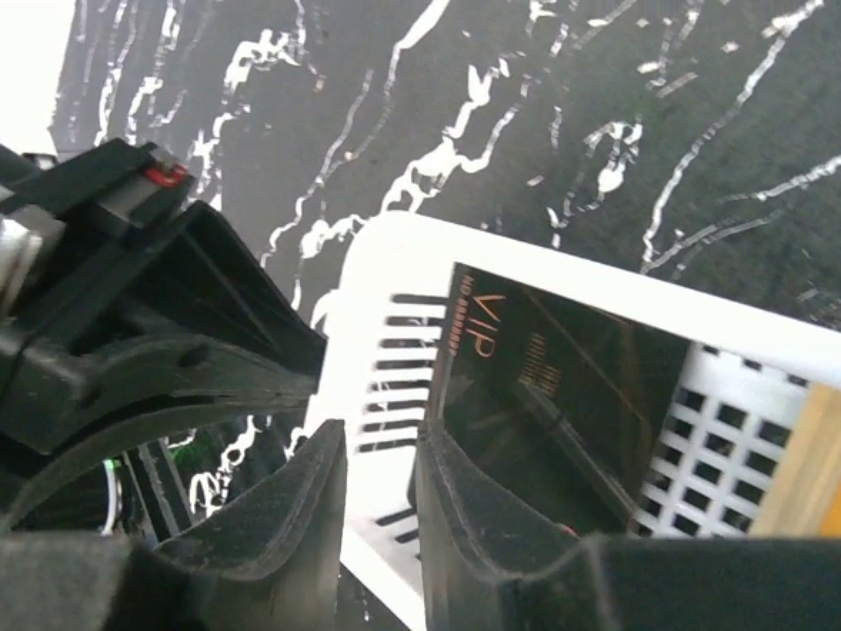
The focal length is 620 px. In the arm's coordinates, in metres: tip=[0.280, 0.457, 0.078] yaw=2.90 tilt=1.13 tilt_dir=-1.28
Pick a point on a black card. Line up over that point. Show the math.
Black card: at (556, 379)
Going straight down, the gripper lands at: (378, 428)
Offset right in the picture ≈ 0.020 m
Offset up in the picture ≈ 0.011 m
Picture right, in the arm's axes = (cos(yaw), sin(yaw)) = (cos(2.90), sin(2.90)) = (-0.971, 0.239)
Picture up, in the arm's axes = (-sin(yaw), cos(yaw)) = (-0.239, -0.971)
Move = offset right × picture right + offset up × picture up = 0.020 × (-0.971, 0.239) + 0.011 × (-0.239, -0.971) = (-0.022, -0.006) m
Goal = tip + move = (0.280, 0.457) + (-0.022, -0.006) = (0.258, 0.451) m
Distance to move = √((-0.022)² + (-0.006)²) = 0.023 m
Lined up to begin with (within 0.02 m)? 0.023 ≥ 0.02, so no
